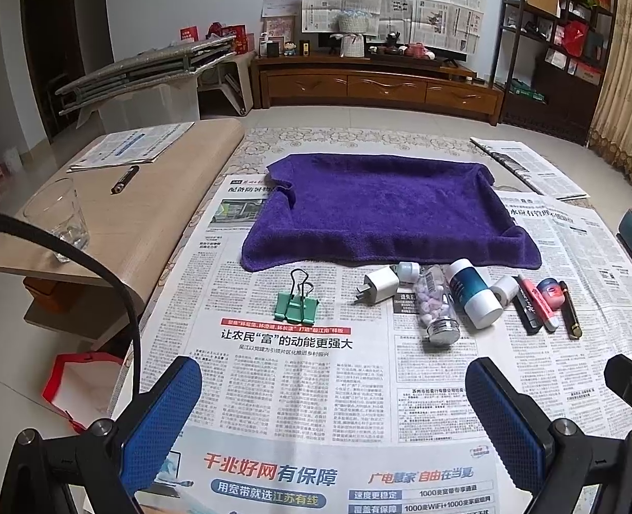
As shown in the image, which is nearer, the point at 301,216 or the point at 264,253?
the point at 264,253

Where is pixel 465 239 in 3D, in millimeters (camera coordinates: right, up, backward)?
(180, 23, -351)

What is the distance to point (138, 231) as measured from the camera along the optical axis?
1.204 ft

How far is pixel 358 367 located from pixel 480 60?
8.964ft

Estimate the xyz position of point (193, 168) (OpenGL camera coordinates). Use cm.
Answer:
(-20.5, 14.8, -48.7)

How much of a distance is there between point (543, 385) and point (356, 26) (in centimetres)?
222.2

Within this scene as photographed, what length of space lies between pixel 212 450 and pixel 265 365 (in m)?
0.096

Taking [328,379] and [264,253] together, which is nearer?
[328,379]

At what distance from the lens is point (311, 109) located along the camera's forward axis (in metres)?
2.052

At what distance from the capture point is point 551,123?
76.42 inches

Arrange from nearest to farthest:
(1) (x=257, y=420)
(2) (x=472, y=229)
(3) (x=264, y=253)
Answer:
(1) (x=257, y=420), (3) (x=264, y=253), (2) (x=472, y=229)

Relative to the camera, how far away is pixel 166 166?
491mm

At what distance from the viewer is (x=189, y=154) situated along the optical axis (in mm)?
523

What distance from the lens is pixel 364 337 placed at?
0.300m

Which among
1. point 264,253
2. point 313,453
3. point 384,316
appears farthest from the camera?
point 264,253

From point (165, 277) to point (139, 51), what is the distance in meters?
2.869

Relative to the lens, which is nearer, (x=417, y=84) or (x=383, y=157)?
(x=383, y=157)

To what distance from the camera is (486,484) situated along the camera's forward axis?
0.603 feet

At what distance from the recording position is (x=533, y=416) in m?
0.063

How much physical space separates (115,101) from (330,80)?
139.0 centimetres

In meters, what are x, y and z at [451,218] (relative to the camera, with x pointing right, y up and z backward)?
(0.197, 0.058, -0.430)

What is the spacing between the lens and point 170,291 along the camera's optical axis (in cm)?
35.0

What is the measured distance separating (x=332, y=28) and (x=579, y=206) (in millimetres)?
2026
